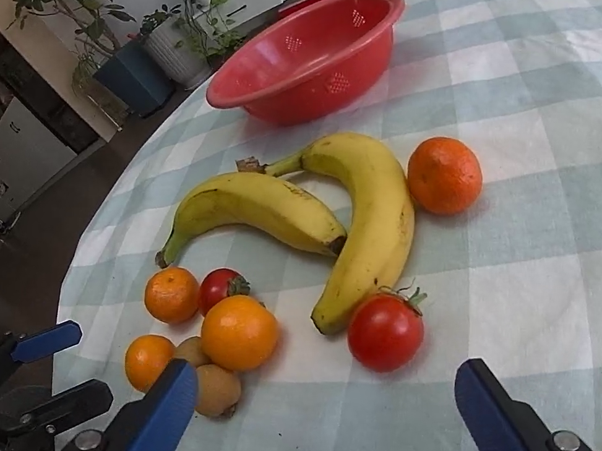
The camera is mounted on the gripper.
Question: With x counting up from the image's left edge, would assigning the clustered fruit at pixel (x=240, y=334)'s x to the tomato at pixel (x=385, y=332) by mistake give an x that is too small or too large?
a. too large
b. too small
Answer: b. too small

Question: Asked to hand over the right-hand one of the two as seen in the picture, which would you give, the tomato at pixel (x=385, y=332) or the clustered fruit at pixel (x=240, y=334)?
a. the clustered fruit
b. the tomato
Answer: b. the tomato

